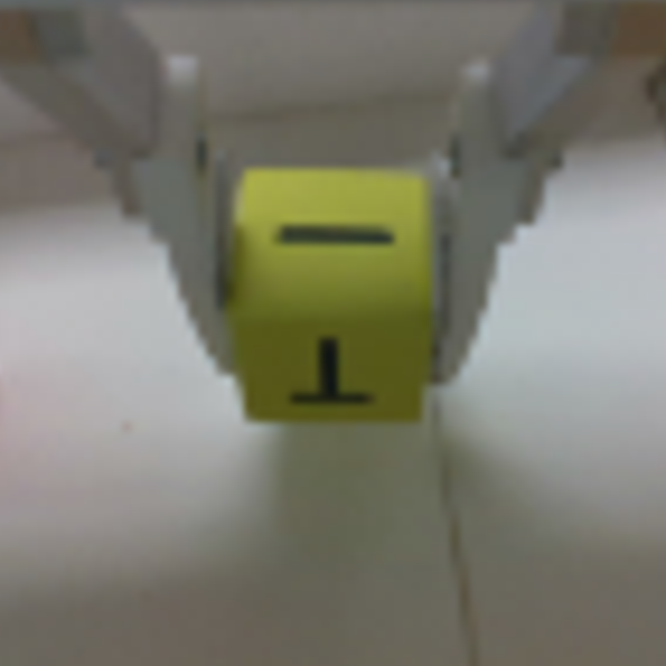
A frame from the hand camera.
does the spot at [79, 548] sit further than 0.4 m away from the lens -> No.
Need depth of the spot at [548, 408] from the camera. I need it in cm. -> 21.3 cm.
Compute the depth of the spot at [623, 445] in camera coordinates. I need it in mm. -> 206 mm.
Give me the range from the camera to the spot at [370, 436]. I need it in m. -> 0.214 m.
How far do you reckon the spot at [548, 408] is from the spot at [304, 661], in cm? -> 7.4 cm.
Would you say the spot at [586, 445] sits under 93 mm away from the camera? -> No.
